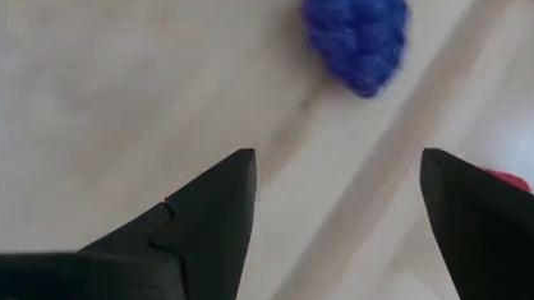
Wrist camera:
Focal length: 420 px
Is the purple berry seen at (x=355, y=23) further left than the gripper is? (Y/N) N
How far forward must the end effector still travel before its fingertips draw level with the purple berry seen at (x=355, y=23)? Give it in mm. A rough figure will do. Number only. 71
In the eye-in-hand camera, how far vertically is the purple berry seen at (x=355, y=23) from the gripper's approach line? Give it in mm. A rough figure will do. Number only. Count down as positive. -27
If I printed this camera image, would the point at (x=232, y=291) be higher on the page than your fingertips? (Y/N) N
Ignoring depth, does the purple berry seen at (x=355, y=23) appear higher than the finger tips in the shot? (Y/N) Y
